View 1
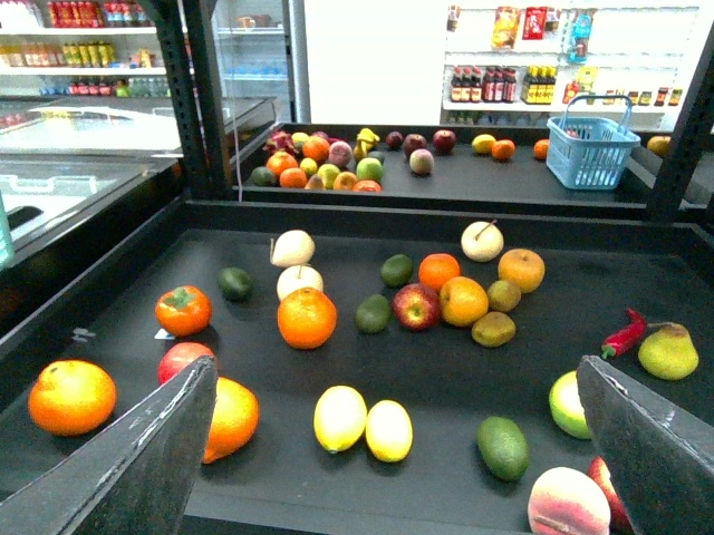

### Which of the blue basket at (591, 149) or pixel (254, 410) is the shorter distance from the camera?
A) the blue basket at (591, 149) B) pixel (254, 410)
B

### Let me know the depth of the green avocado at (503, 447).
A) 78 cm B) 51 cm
B

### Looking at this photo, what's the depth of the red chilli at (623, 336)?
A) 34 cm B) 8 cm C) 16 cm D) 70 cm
D

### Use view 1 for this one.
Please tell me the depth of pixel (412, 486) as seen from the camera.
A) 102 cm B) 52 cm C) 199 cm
B

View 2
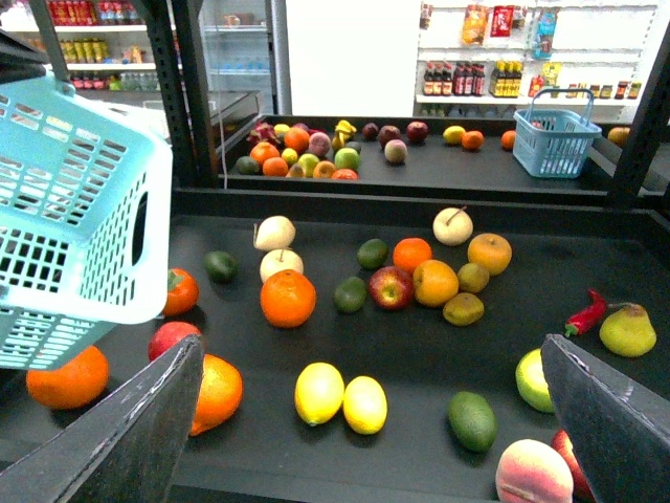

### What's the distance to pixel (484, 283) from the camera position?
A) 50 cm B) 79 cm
B

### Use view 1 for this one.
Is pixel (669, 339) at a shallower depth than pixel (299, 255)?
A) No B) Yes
B

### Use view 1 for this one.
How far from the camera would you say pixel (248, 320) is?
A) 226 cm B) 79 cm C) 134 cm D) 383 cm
B

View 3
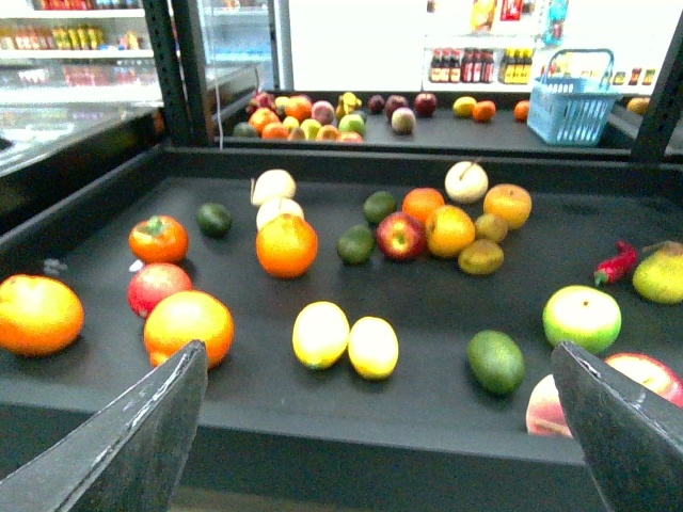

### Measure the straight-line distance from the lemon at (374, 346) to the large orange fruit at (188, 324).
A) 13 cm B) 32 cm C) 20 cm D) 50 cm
C

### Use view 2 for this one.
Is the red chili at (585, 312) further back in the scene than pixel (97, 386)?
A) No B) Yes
B

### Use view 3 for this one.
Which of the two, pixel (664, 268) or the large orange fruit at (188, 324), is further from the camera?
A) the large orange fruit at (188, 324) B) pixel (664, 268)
B

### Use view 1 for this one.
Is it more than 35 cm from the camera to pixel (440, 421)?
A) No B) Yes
B

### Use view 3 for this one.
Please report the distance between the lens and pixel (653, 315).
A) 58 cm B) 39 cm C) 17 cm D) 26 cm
A

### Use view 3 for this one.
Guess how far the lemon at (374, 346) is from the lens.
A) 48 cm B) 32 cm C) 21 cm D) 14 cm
A

